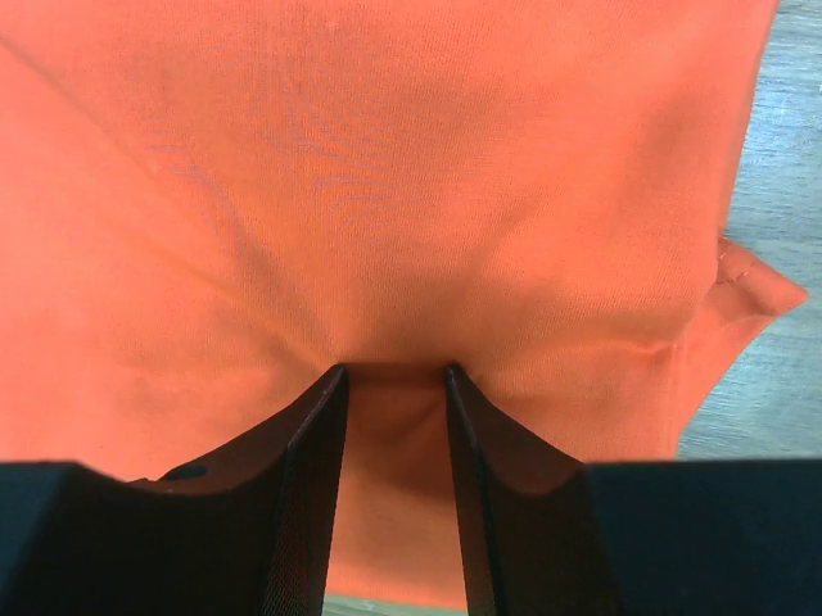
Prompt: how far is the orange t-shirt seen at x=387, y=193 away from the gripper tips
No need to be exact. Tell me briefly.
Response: Close to 2 inches.

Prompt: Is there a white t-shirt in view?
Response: No

